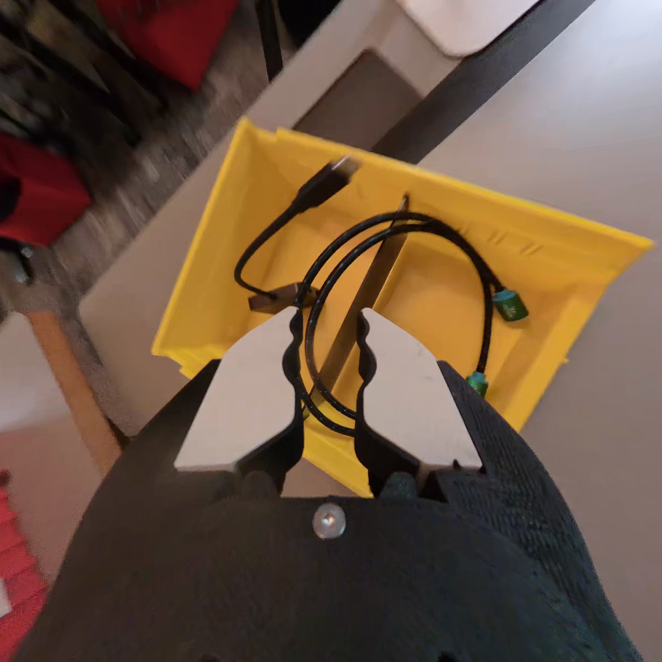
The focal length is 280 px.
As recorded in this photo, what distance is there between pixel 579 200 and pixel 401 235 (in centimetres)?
15.3

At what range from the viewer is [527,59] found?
251 mm

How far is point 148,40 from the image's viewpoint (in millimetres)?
1039

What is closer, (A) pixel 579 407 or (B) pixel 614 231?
(B) pixel 614 231

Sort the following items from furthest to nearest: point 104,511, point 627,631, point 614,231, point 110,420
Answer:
point 110,420
point 627,631
point 614,231
point 104,511

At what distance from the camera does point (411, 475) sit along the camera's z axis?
0.206 feet

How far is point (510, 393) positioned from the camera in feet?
0.708

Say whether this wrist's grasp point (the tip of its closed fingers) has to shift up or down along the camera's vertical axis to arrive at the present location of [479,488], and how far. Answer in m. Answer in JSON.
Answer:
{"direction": "down", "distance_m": 0.042}

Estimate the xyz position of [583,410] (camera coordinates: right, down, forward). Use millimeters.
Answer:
(215, 68, 237)

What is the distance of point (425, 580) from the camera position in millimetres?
43

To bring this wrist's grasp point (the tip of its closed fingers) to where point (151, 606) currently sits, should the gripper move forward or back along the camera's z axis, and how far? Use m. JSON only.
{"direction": "back", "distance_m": 0.104}

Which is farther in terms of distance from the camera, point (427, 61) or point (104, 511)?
point (427, 61)

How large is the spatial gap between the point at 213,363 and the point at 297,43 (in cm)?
149.0

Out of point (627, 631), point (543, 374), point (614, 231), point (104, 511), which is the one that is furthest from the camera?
point (627, 631)

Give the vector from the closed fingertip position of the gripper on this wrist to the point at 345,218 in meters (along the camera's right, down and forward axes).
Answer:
(0.016, -0.111, 0.151)

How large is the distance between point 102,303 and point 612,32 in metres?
0.635

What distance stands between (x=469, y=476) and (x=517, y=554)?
0.052 ft

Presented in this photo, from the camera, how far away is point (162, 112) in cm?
129.7

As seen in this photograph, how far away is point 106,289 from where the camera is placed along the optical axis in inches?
16.04

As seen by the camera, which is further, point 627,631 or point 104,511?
point 627,631

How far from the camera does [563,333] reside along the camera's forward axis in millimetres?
199

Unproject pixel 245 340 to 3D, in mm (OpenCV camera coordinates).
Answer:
(-32, 4, 103)

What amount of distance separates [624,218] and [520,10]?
0.209 m

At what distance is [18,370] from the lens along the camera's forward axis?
0.370 meters

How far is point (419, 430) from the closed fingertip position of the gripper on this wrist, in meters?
0.084

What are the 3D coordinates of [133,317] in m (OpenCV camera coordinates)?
(-0.279, -0.020, 0.391)

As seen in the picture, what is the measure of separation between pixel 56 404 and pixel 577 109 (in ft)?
2.073
